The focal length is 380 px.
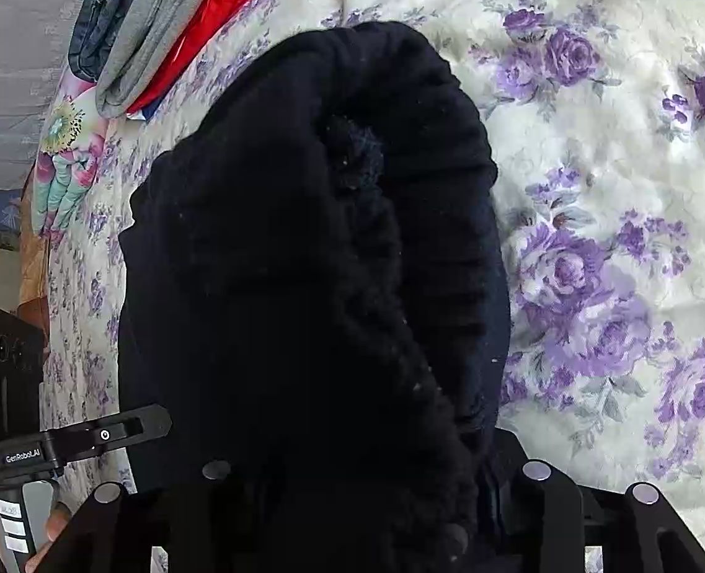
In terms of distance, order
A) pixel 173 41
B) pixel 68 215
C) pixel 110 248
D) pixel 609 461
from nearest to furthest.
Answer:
pixel 609 461 → pixel 173 41 → pixel 110 248 → pixel 68 215

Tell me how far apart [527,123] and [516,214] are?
0.03m

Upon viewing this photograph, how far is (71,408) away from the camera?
0.48 m

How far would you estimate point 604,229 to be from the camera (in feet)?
0.29

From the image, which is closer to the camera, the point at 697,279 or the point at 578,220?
the point at 697,279

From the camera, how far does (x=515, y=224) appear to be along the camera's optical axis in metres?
0.10

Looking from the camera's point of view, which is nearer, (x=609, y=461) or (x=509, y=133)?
(x=609, y=461)

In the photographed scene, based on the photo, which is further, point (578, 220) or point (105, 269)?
point (105, 269)

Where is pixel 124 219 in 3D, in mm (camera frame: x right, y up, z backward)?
(-238, 71, -341)

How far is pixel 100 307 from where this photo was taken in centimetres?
36.5

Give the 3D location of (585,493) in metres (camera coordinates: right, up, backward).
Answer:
(0.052, -0.046, -0.064)

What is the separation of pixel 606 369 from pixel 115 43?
0.43 m

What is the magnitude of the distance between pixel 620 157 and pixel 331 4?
0.581ft

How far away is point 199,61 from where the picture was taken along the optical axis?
280 mm

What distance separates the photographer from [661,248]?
0.249 feet

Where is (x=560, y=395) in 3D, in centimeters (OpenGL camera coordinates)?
(5.6, -3.0, -9.0)

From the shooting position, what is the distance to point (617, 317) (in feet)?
0.27

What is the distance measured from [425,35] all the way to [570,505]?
6.56 inches

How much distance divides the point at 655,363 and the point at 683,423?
19 millimetres

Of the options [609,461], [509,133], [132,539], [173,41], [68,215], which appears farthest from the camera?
[68,215]

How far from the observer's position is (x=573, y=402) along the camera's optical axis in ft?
0.29

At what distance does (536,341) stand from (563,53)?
9.6 centimetres

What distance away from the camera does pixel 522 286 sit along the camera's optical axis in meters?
0.10
